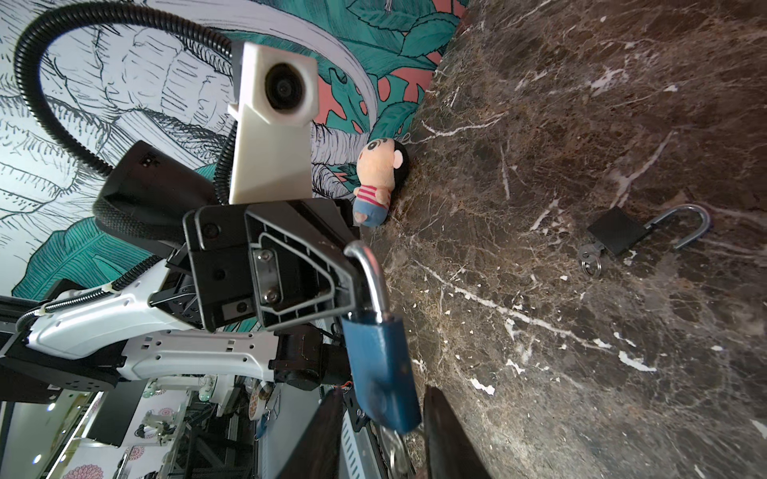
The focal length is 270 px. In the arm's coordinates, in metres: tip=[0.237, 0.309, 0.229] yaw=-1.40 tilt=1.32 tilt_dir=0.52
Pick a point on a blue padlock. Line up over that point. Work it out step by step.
Blue padlock: at (380, 364)
Going straight down, the gripper lands at: (611, 438)
Error right in the image ≈ 0.009 m, after correcting for the viewing angle (in raw pixels, the point is left of the landing spot)
Error up in the image ≈ 0.009 m
Image right, in the arm's axes = (cos(yaw), sin(yaw)) = (cos(-1.40), sin(-1.40)) = (0.170, -0.985)
Image up, in the arm's axes = (-sin(yaw), cos(yaw)) = (0.985, 0.170)
Move = error right × image right + error up × image up = 0.009 × (0.170, -0.985) + 0.009 × (0.985, 0.170) = (0.010, -0.007) m
New position = tip + move = (0.237, 0.309) + (0.010, -0.007) = (0.247, 0.302) m
Length of the move = √(0.010² + (-0.007)²) = 0.012 m
Lined up before moving (within 0.02 m)? 0.012 < 0.02, so yes
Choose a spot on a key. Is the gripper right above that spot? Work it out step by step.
Key: at (394, 450)
Going straight down, the gripper lands at: (611, 438)
Error right in the image ≈ -0.253 m
Error up in the image ≈ 0.007 m, after correcting for the viewing angle (in raw pixels, the point is below the landing spot)
Image right, in the arm's axes = (cos(yaw), sin(yaw)) = (cos(-1.40), sin(-1.40)) = (0.170, -0.985)
Image up, in the arm's axes = (-sin(yaw), cos(yaw)) = (0.985, 0.170)
Move = error right × image right + error up × image up = -0.253 × (0.170, -0.985) + 0.007 × (0.985, 0.170) = (-0.036, 0.250) m
New position = tip + move = (0.237, 0.309) + (-0.036, 0.250) = (0.201, 0.559) m
Length of the move = √((-0.036)² + 0.250²) = 0.253 m
Lined up (within 0.02 m)? 0.253 ≥ 0.02, so no
